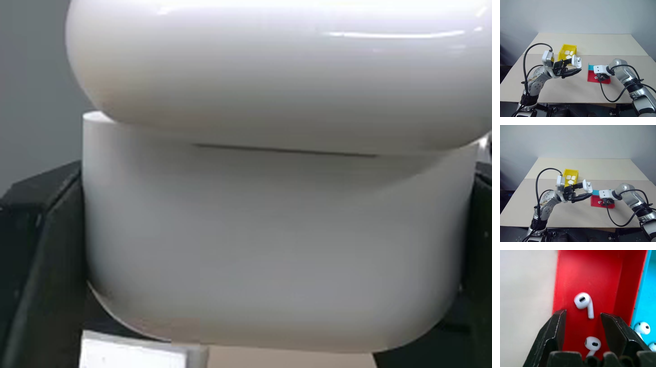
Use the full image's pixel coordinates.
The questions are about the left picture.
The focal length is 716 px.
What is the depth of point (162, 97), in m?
0.075
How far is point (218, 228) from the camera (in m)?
0.087
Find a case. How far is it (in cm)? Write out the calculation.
Location: (279, 201)
Endpoints: (84, 139), (474, 163)
Apparent size = sqrt((474 - 84)^2 + (163 - 139)^2) = 391 px
Actual size: about 4.8 cm
Depth = focal length * actual size / apparent size = 716 * 4.8 / 391 = 8.8 cm
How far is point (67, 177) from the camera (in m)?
0.091
